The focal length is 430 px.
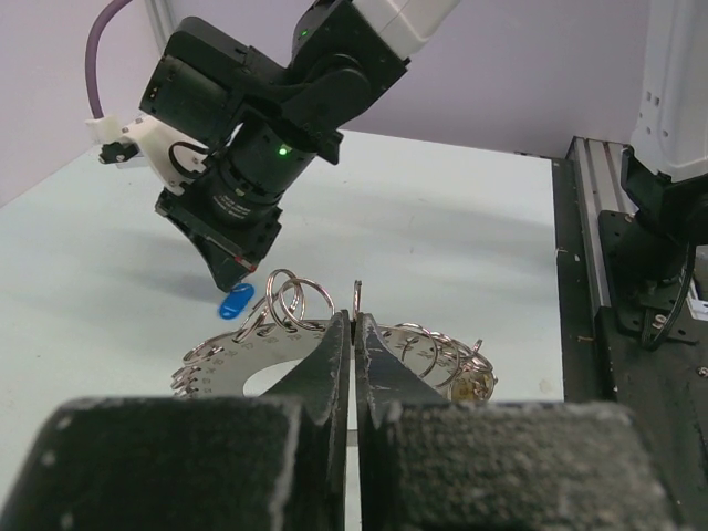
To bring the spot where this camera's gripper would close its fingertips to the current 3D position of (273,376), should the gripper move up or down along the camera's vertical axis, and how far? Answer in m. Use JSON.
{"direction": "down", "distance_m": 0.075}

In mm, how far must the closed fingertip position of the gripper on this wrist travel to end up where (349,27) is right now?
189

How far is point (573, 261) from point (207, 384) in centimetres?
45.2

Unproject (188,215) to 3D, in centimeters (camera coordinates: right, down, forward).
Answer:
(-13.9, -4.4, 35.4)

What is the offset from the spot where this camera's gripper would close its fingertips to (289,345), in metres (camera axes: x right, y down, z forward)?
(-0.026, 0.013, 0.023)

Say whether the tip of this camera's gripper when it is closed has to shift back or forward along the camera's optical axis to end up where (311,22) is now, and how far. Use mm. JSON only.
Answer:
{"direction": "forward", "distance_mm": 114}

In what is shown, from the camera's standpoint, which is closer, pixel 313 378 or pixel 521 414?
pixel 521 414

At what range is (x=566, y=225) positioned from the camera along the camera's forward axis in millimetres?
553

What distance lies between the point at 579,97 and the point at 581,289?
0.354 metres

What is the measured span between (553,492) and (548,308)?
17.81 inches

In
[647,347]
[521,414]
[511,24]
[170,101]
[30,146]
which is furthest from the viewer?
[511,24]

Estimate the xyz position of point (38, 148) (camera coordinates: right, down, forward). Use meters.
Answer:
(-0.440, -0.165, 0.588)

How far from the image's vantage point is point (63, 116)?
616 millimetres

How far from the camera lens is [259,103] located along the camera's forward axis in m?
0.293

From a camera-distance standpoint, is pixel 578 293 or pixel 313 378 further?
pixel 578 293

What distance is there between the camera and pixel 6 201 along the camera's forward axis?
0.559m

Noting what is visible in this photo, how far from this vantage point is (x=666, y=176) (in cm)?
36.7

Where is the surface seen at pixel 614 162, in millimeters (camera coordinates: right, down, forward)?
(389, -162, 648)

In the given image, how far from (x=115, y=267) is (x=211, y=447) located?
0.517m

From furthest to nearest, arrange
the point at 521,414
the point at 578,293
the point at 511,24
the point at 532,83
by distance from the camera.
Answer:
the point at 532,83 → the point at 511,24 → the point at 578,293 → the point at 521,414

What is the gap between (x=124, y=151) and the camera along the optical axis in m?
0.341

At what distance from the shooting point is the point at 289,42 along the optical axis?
72.7cm

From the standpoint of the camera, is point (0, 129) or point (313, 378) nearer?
point (313, 378)

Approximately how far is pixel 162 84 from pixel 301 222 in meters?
0.275

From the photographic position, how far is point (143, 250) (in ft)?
1.640

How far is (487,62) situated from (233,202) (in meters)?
0.507

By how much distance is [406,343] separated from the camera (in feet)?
0.560
